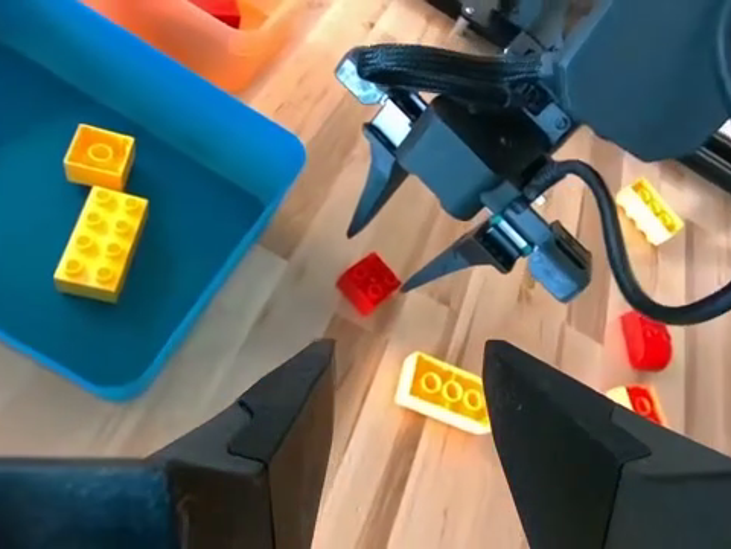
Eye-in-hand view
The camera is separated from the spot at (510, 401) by nine centimetres.
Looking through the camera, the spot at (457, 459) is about thirty-two centimetres away.
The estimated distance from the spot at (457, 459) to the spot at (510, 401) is twenty-six centimetres.
